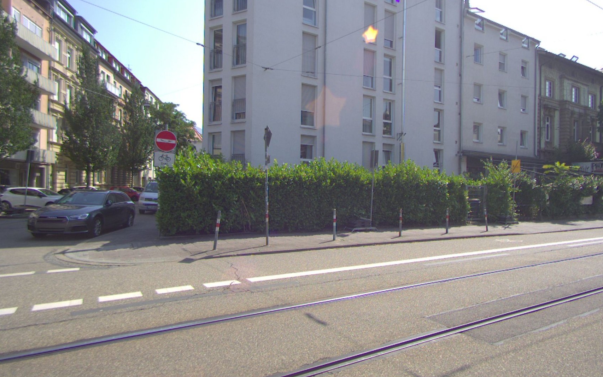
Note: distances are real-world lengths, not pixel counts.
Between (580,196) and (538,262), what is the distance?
66.1ft

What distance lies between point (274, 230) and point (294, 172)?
206cm

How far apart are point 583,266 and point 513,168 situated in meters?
12.5

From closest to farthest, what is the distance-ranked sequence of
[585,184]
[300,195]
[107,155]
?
[300,195]
[585,184]
[107,155]

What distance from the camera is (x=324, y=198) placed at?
41.0 feet

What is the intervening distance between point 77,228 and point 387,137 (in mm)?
17269

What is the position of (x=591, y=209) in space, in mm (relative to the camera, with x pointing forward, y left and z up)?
(23266, -19201, -1360)

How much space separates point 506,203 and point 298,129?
11409 millimetres

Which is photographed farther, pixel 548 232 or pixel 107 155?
pixel 107 155

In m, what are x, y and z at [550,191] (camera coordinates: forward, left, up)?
(20.59, -14.62, -0.17)

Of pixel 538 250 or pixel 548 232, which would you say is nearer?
pixel 538 250

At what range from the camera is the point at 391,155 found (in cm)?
2223

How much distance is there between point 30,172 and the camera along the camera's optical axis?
28.3m

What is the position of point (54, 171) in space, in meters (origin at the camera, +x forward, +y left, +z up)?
(31.69, 22.69, 1.51)

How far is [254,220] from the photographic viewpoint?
11.2 metres

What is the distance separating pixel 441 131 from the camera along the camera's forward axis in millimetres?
24523

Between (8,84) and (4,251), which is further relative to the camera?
(8,84)

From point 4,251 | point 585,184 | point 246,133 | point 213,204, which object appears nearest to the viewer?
point 4,251

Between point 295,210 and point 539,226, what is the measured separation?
1160cm

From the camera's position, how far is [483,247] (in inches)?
358

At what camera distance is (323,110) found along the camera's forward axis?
63.7ft

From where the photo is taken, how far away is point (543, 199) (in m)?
20.4

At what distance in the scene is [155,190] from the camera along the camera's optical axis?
20643 mm
